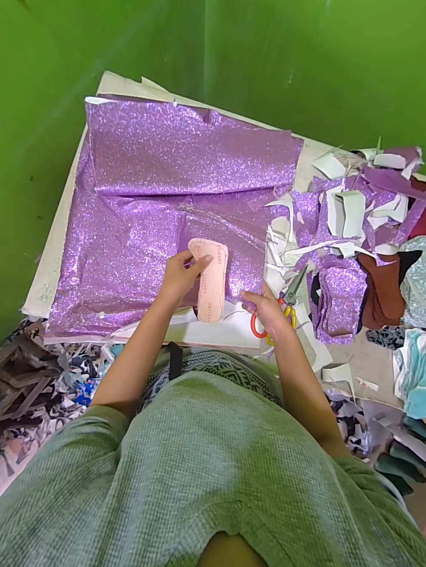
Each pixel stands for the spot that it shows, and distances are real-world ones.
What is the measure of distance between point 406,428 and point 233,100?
1843 mm

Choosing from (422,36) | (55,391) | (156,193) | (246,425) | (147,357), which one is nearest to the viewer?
(246,425)

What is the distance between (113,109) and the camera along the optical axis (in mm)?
475

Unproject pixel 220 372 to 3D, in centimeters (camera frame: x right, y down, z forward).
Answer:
(1.3, 16.1, 38.9)

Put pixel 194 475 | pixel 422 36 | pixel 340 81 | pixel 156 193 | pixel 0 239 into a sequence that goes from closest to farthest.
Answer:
pixel 194 475 → pixel 156 193 → pixel 422 36 → pixel 340 81 → pixel 0 239

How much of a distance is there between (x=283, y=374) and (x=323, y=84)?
1.082m

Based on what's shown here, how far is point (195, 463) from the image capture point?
7.53 inches

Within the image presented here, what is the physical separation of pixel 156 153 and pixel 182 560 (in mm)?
596

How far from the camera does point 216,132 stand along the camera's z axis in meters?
0.511

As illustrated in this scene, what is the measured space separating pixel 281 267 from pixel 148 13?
91.8 cm

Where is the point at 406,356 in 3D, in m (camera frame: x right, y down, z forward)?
(0.482, 0.181, 0.536)

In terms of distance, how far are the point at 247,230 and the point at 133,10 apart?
79.0 cm

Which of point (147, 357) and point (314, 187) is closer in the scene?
point (147, 357)

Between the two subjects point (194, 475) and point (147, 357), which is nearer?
point (194, 475)

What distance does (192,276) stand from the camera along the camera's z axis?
38.4 cm

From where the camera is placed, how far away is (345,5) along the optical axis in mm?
657

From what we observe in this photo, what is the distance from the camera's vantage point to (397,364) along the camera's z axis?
0.544 meters

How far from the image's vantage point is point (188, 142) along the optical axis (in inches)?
19.63

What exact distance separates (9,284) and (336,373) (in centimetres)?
153.1

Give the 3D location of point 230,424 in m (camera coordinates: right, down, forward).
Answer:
(0.018, 0.151, 0.230)

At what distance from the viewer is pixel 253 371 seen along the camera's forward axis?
17.53 inches

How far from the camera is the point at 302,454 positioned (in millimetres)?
208

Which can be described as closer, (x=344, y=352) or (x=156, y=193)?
(x=156, y=193)
